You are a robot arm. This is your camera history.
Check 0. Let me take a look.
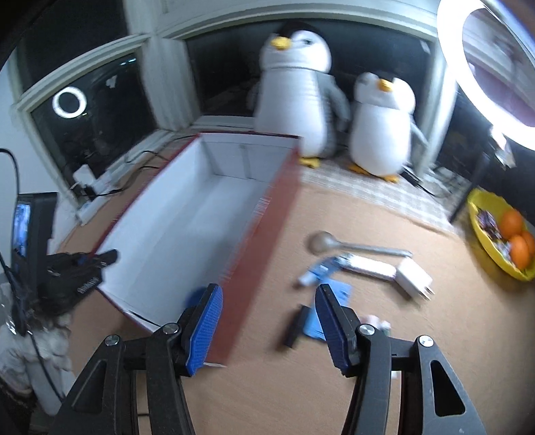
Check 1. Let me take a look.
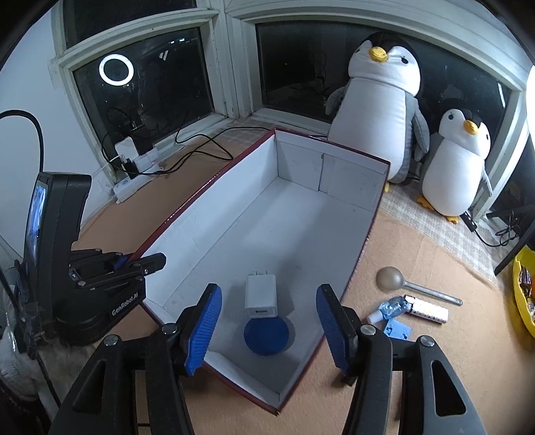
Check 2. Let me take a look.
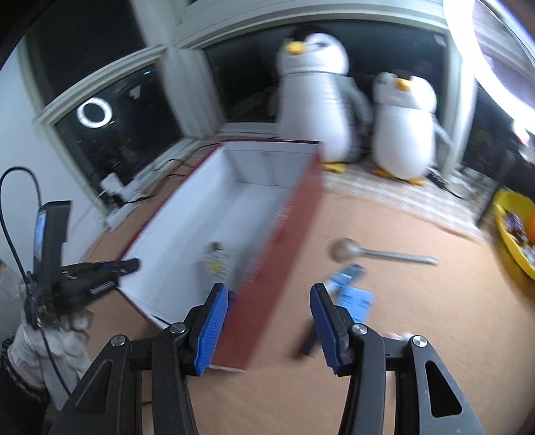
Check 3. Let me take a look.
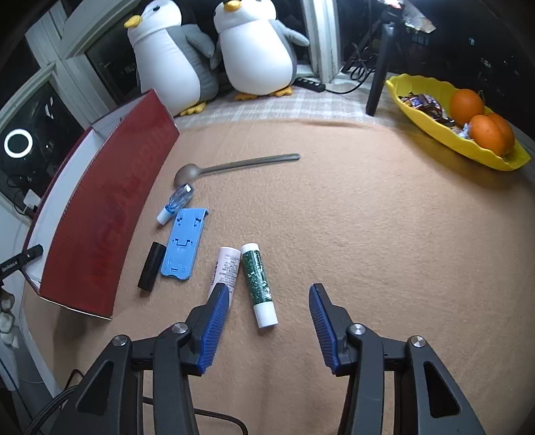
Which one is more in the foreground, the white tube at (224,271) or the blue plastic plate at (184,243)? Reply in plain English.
Going with the white tube.
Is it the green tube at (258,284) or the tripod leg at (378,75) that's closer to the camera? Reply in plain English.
It's the green tube.
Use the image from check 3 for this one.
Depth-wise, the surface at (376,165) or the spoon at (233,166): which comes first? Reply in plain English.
Should be the surface at (376,165).
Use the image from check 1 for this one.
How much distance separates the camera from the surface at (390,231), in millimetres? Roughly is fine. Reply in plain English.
I'd say 304 mm.
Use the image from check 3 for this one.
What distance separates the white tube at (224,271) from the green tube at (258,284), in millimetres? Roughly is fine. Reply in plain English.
They're about 30 mm apart.
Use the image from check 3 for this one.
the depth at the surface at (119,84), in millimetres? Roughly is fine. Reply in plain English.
It's roughly 533 mm from the lens.
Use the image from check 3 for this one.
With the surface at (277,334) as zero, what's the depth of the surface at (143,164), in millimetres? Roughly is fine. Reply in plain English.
The surface at (143,164) sits 103 mm further back.
